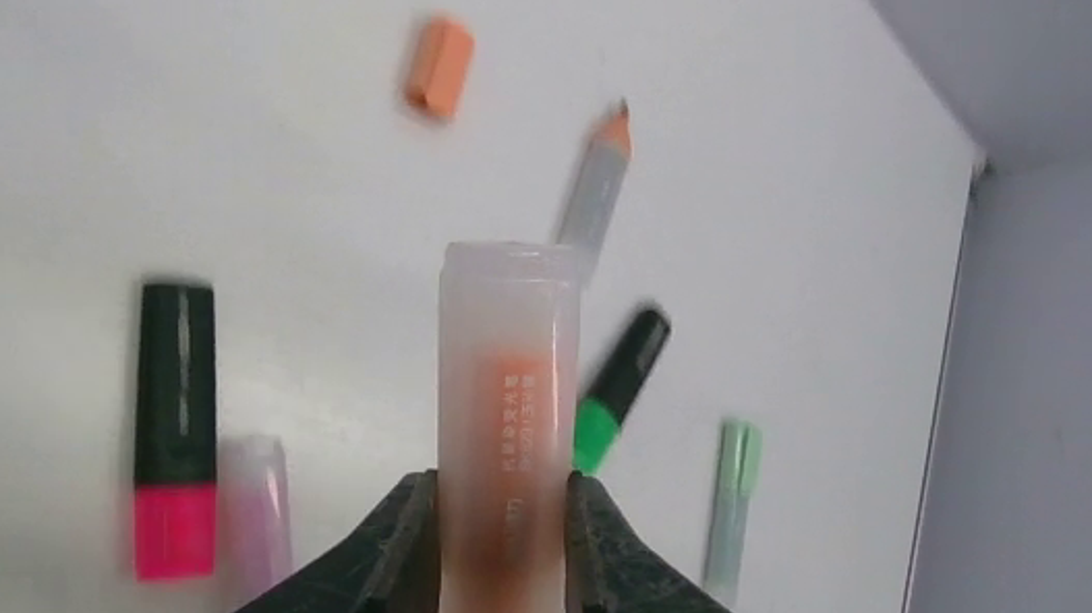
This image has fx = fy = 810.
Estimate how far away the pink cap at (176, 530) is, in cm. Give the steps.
Physical span: about 3.2 cm
Opposite edges: (176, 485), (176, 578)
Apparent span = 578 - 485 = 93 px
Distance from the camera = focal length * physical span / apparent span = 810 * 3.2 / 93 = 27.9 cm
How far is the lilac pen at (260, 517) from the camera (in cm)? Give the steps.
Physical span: about 2.2 cm
Opposite edges: (226, 519), (288, 516)
Apparent span = sqrt((288 - 226)^2 + (519 - 516)^2) = 62 px
Distance from the camera = focal length * physical span / apparent span = 810 * 2.2 / 62 = 28.7 cm
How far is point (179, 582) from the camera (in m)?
0.29
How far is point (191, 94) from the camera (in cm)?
29.1
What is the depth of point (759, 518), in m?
0.53
